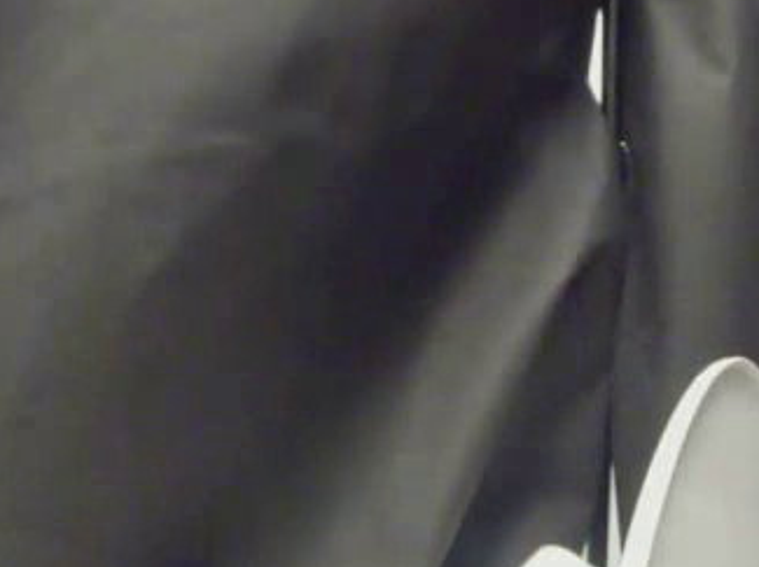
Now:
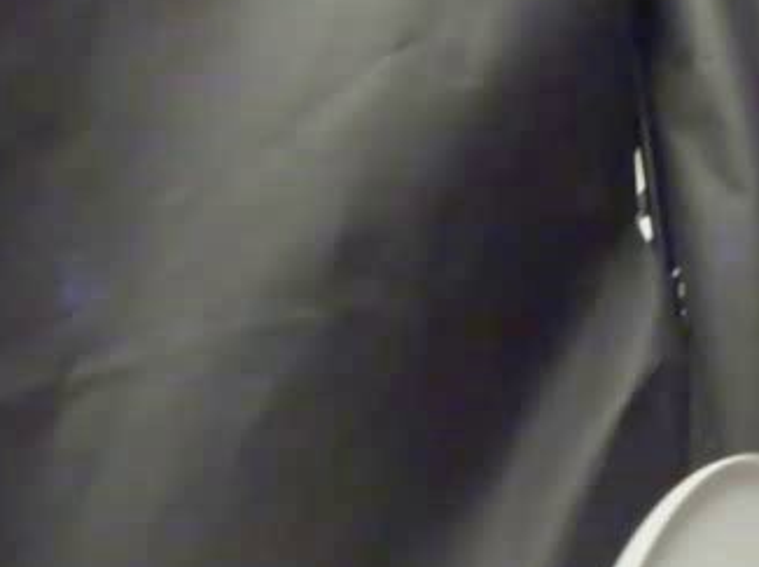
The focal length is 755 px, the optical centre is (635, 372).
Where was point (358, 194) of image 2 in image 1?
[316, 7]
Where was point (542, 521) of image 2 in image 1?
[459, 410]
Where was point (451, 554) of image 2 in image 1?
[359, 445]
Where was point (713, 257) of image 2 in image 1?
[678, 131]
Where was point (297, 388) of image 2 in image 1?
[208, 236]
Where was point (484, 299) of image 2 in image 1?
[427, 149]
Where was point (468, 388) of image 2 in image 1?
[396, 250]
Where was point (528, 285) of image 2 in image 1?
[473, 139]
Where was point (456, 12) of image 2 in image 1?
out of view
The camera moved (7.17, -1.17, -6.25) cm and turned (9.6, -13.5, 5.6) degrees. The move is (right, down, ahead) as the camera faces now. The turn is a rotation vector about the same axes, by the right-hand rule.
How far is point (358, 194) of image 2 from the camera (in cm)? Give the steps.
Match in image 1: (316, 7)
Lens distortion: too large to triangulate
Depth by eye ≈ 41.0 cm
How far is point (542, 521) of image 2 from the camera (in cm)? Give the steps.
Match in image 1: (459, 410)
Lens distortion: too large to triangulate
Depth by eye ≈ 52.0 cm
